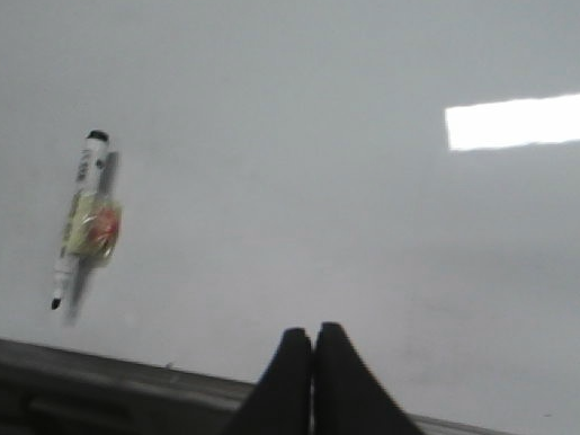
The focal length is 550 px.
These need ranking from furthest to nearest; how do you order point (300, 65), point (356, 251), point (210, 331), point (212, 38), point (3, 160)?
point (3, 160)
point (212, 38)
point (300, 65)
point (210, 331)
point (356, 251)

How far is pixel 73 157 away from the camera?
443mm

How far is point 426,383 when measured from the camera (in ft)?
0.945

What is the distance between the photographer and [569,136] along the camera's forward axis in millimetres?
291

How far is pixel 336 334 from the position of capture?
0.109 metres

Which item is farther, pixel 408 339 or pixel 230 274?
pixel 230 274

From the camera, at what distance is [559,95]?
0.300m

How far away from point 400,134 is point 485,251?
0.088 metres

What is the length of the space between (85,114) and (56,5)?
0.411 feet

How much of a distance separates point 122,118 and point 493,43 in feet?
0.899

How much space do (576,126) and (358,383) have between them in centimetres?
26.0

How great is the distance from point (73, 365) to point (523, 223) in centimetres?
30.2

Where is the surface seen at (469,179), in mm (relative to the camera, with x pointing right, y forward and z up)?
(101, 307, 21)

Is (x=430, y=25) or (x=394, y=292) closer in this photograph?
(x=394, y=292)

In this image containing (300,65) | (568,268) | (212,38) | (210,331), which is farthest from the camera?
(212,38)

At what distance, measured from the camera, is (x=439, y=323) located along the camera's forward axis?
0.293 m

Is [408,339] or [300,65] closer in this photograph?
[408,339]

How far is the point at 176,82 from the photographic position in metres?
0.421

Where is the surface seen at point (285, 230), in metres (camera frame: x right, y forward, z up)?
(-0.003, 0.348, -0.008)

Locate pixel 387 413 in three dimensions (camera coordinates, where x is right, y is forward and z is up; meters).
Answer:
(0.014, 0.079, -0.028)

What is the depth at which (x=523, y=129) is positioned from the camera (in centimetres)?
30.3

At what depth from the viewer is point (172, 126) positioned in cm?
41.0

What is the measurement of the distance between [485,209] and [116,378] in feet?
0.833
